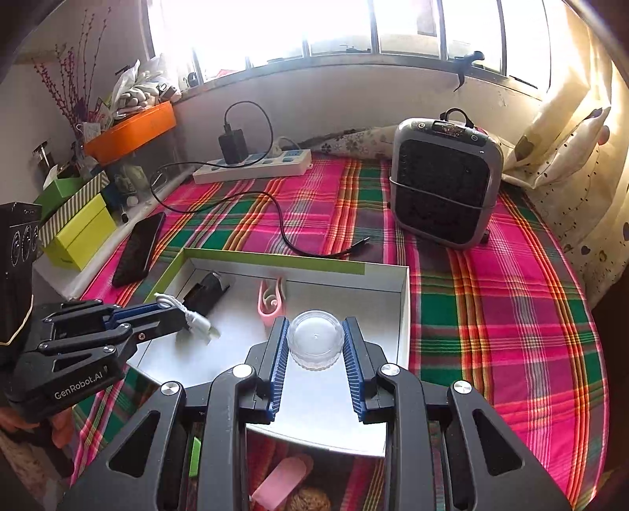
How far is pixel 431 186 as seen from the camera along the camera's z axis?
0.213 metres

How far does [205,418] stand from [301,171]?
41.4cm

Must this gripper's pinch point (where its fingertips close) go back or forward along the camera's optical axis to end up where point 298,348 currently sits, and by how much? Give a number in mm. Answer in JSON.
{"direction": "back", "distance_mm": 21}

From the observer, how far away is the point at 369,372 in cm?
7.8

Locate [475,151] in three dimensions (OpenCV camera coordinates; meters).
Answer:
(0.144, -0.099, 0.162)

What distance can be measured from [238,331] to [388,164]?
38.9 centimetres

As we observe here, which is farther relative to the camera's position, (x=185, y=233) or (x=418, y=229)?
(x=185, y=233)

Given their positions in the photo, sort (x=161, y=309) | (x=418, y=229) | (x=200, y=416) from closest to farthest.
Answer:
(x=200, y=416) → (x=161, y=309) → (x=418, y=229)

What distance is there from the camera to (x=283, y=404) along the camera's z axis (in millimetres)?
159

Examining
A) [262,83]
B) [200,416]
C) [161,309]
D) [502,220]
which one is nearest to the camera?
[200,416]

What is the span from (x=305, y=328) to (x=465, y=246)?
8.19 inches

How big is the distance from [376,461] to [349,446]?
0.023 metres

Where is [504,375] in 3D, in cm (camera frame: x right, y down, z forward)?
(16.2, 9.4, 13.9)

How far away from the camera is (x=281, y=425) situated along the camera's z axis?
0.482 feet

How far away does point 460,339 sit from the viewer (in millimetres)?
173

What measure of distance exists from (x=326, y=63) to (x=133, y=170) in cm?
49.6

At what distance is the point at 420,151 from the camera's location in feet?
0.651

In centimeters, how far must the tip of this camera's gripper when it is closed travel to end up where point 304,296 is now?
9.7

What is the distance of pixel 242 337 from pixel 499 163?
28.5 centimetres

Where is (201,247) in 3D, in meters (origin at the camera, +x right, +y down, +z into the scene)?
(-0.151, -0.023, 0.304)

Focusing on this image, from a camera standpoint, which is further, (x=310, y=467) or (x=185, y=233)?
(x=185, y=233)

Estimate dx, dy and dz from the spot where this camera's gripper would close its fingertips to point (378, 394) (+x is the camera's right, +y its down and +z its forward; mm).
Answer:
(21, 8, -58)

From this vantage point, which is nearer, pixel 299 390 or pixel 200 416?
pixel 200 416

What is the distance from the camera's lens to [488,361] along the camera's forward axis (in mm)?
151

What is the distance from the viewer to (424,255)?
24.5 centimetres

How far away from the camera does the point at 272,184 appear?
404 mm

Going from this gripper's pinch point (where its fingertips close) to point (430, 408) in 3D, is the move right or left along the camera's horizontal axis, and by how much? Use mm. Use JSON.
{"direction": "right", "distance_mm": 38}
